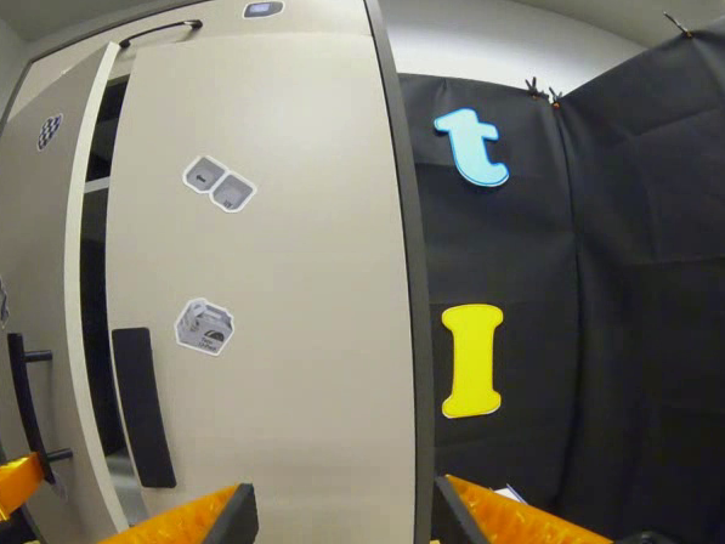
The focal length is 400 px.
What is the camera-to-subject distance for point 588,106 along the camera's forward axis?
0.97 meters

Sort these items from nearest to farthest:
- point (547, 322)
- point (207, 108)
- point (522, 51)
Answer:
1. point (207, 108)
2. point (547, 322)
3. point (522, 51)

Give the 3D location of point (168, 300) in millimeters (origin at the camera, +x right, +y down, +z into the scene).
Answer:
(-167, 25, 304)

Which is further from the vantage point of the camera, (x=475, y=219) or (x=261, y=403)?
(x=475, y=219)

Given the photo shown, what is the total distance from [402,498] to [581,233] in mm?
1020

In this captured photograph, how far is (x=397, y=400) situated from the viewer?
1.027 feet

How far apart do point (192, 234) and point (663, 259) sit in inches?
38.80

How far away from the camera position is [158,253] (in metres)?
0.31

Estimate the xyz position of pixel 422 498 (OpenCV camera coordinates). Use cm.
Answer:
(6.1, 23.9, 30.6)

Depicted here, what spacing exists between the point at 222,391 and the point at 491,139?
1066 mm

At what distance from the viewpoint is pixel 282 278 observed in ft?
1.04

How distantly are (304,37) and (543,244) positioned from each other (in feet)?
2.94

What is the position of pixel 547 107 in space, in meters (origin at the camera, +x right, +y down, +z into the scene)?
(0.640, -0.656, 1.127)

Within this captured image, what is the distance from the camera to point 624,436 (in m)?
0.78

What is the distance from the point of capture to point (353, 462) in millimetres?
302

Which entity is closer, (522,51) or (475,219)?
(475,219)

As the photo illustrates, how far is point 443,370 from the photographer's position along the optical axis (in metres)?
0.94

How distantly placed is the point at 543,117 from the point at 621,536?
147.4 cm

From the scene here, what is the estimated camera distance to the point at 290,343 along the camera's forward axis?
12.23 inches

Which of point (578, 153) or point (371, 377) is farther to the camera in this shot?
point (578, 153)

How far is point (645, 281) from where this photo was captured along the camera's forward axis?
79.9 centimetres

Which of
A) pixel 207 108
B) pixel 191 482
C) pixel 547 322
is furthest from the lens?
pixel 547 322

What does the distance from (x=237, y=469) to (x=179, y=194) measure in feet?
0.94
